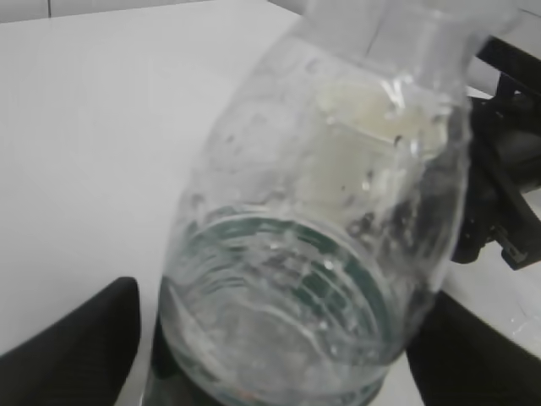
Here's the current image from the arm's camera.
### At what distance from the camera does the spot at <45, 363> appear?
Approximately 75 millimeters

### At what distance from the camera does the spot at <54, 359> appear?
Approximately 76 millimeters

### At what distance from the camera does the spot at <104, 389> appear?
Approximately 96 millimeters

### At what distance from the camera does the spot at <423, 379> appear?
Approximately 109 millimeters

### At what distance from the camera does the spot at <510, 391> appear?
Approximately 74 millimeters

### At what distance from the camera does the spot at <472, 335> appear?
Approximately 90 millimeters

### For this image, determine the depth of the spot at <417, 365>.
Approximately 112 millimeters

